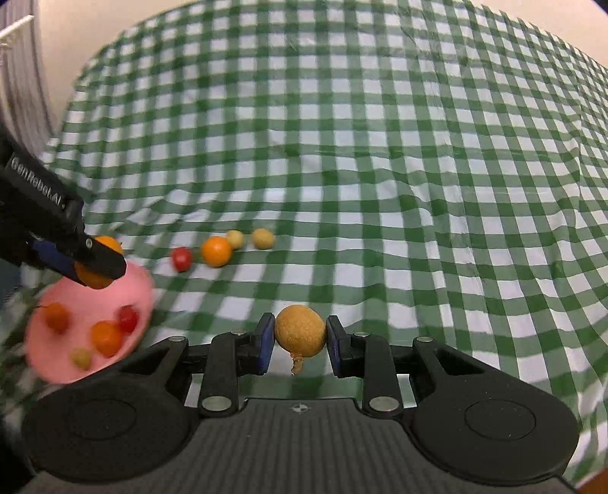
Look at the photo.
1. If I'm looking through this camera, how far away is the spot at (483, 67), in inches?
15.8 inches
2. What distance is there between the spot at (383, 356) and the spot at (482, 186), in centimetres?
41.3 centimetres
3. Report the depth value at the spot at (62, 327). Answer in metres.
0.248 metres
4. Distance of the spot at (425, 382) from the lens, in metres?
0.070 metres
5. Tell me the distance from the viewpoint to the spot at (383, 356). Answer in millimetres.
82 millimetres
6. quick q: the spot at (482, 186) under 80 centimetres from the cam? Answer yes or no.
Yes
